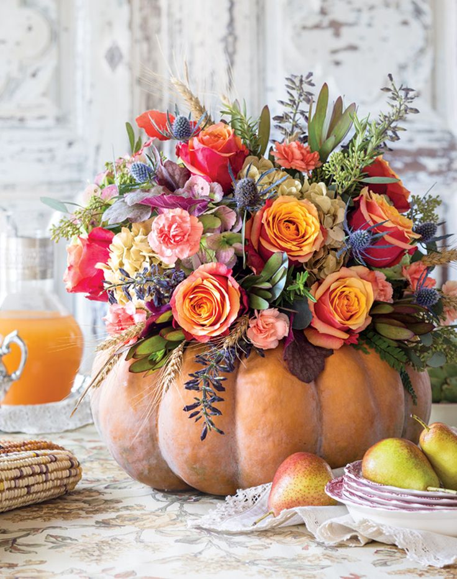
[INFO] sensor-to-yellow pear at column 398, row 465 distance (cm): 93.1
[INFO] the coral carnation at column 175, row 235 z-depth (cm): 101.2
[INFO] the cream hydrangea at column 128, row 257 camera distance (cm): 105.3
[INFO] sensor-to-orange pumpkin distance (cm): 101.9
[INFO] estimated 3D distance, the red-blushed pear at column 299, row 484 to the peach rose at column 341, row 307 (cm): 16.8
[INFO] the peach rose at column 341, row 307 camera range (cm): 103.4
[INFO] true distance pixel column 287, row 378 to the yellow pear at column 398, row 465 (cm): 14.2
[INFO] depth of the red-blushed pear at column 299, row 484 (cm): 97.8
